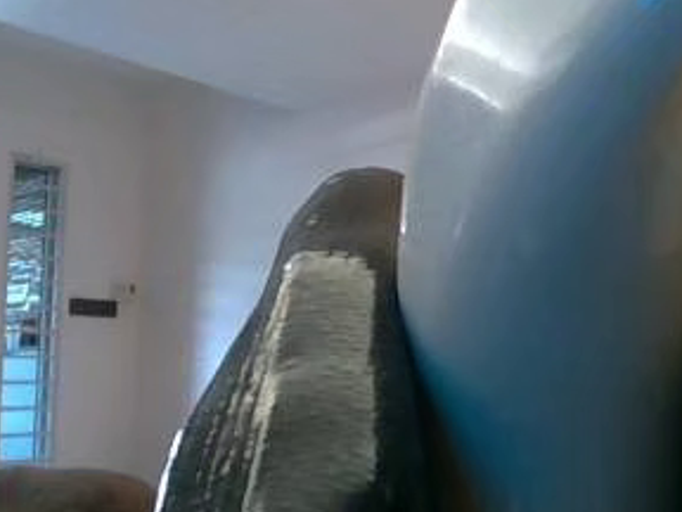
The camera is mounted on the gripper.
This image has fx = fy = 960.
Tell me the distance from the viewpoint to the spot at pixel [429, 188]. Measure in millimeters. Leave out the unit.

64

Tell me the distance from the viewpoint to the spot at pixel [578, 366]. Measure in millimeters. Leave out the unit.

63

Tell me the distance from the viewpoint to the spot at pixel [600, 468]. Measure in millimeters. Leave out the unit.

66

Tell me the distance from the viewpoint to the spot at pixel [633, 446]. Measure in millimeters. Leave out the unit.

65

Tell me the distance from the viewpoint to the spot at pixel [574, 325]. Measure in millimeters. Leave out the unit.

61

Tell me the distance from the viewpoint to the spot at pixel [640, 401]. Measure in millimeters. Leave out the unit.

64

